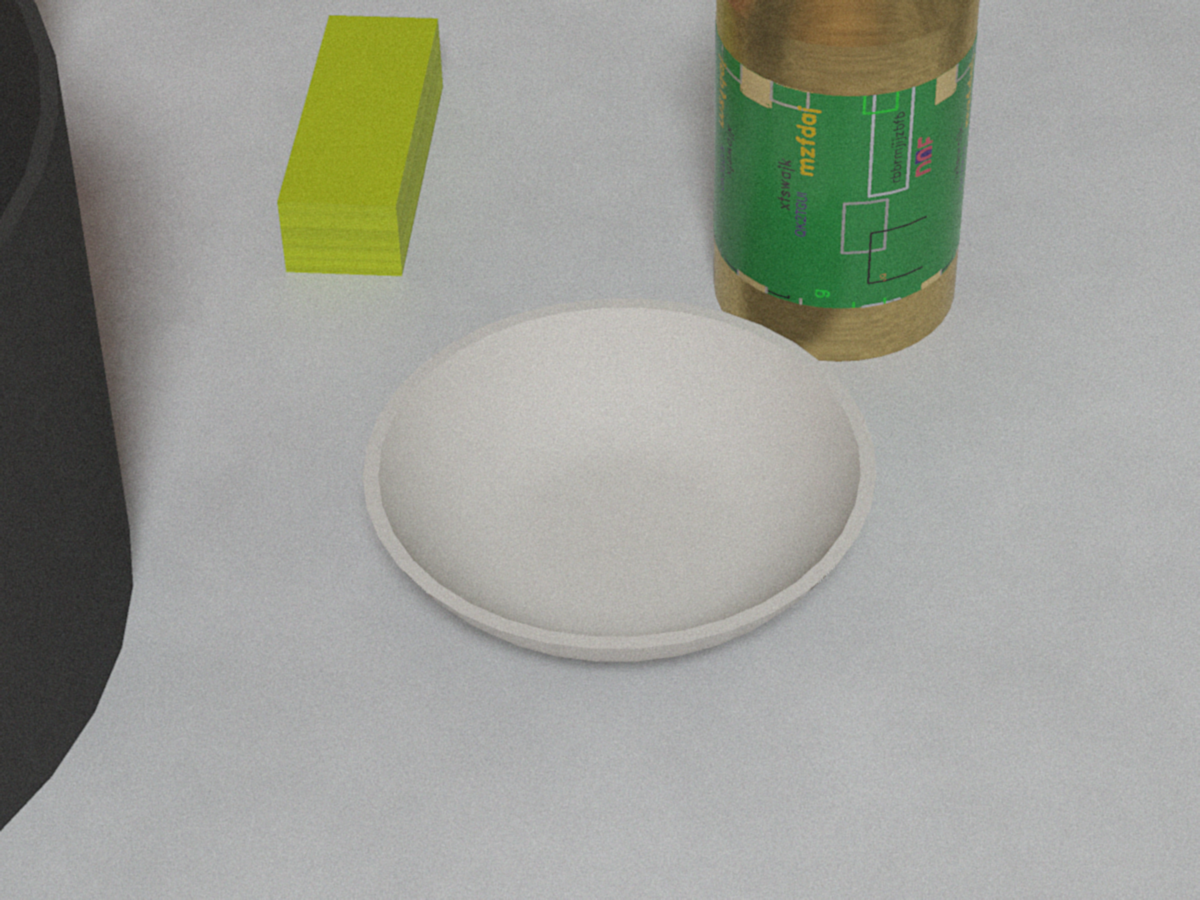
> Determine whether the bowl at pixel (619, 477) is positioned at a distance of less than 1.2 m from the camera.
yes
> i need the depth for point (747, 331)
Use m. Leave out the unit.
0.56
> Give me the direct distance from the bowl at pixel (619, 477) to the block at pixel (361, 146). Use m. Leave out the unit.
0.11
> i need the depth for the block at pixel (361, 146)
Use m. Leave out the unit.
0.62
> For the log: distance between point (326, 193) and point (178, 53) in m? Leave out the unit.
0.10
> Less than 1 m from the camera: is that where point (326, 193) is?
yes
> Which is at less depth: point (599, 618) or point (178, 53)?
point (599, 618)
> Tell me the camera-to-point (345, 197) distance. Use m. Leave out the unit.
0.60
